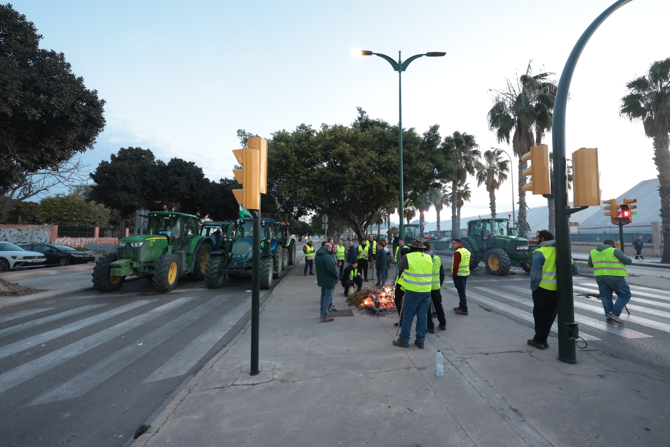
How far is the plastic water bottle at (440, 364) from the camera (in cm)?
400.4
